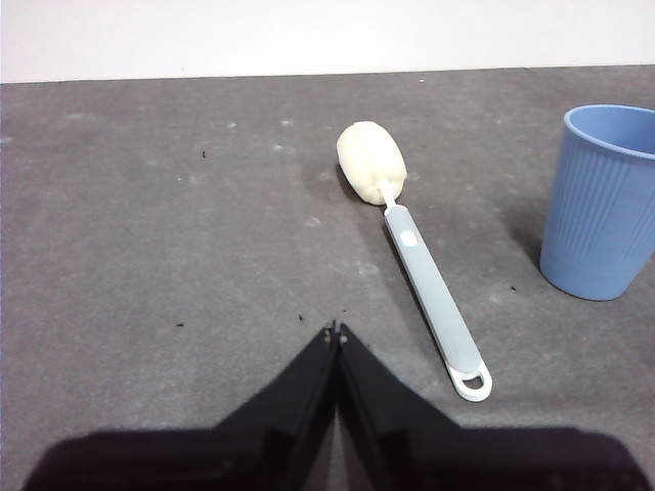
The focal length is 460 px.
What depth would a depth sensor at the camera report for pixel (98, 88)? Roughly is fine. It's about 635 mm away.
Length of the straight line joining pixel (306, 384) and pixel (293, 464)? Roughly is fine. Estimated: 22 mm.
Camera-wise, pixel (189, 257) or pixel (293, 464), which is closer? Pixel (293, 464), I think.
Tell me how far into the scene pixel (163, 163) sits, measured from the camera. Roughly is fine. Estimated at 457 mm.
